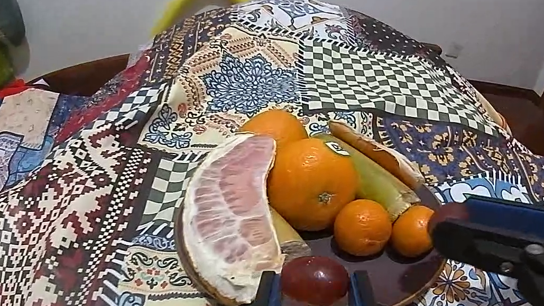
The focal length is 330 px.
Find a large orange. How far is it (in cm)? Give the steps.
Location: (311, 181)
Edge pixels: (274, 164), (344, 205)
Size in the image = sqrt((344 - 274)**2 + (205 - 164)**2) = 81 px
True size ~ 5.2 cm
Depth = focal length * true size / size in the image = 330 * 5.2 / 81 = 21.2 cm
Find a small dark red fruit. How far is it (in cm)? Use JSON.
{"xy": [317, 281], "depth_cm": 11.8}
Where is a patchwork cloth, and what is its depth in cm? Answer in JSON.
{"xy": [62, 274], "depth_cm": 16.0}
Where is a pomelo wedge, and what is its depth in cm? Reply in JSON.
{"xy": [226, 222], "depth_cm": 16.5}
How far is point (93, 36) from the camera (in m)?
1.025
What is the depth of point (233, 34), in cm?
39.8
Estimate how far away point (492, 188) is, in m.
0.282
